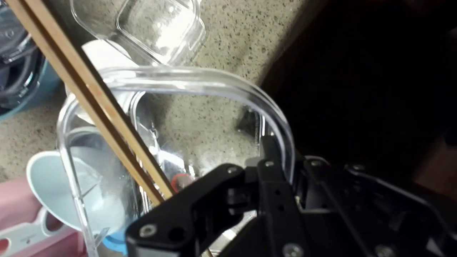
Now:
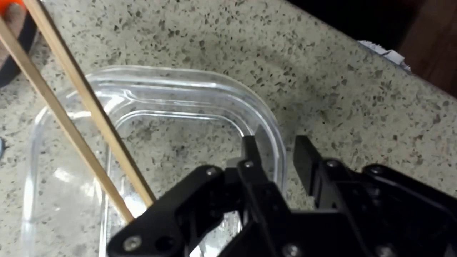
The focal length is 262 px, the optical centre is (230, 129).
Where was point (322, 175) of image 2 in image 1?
on the gripper
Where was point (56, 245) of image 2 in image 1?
out of view
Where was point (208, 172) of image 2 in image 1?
on the gripper
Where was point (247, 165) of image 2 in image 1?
on the gripper
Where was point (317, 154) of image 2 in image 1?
on the gripper
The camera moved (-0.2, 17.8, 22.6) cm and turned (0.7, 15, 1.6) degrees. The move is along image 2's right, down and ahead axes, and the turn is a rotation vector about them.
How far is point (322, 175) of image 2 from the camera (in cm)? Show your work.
In image 1: it moves with the camera, so can't triangulate
Depth by eye ~ 12.0 cm
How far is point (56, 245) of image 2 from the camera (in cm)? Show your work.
In image 1: out of view, so can't triangulate
Depth by eye ~ 19.0 cm
